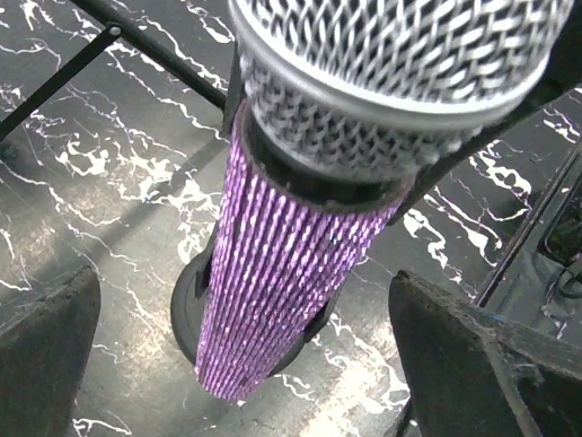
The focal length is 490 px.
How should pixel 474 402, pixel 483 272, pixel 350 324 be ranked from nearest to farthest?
pixel 474 402, pixel 350 324, pixel 483 272

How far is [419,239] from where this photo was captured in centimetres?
43.9

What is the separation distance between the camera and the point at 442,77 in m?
0.072

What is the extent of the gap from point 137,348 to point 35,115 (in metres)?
0.224

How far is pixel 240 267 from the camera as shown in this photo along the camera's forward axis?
0.136 meters

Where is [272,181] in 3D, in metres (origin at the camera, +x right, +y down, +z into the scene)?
(-0.004, -0.008, 0.099)

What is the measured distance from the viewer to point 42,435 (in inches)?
4.06

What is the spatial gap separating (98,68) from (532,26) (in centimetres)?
44.3

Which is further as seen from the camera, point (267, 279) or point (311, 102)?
point (267, 279)

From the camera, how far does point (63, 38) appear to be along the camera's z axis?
0.447 meters

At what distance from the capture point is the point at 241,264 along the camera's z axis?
13.4 cm

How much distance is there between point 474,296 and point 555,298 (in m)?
0.076

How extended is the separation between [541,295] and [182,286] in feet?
1.024

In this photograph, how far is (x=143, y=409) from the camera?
1.125ft

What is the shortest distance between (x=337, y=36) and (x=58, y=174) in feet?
1.261

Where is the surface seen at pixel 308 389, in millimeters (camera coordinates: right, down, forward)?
(13, 129, 372)

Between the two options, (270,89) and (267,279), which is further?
(267,279)

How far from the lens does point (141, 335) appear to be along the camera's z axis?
36.1cm

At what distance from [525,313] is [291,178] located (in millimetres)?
404

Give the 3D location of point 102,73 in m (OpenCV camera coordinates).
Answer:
(-0.176, -0.135, 0.441)

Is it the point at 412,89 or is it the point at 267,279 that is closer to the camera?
the point at 412,89

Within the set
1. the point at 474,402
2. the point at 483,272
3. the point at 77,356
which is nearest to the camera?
the point at 474,402

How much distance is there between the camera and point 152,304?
372mm
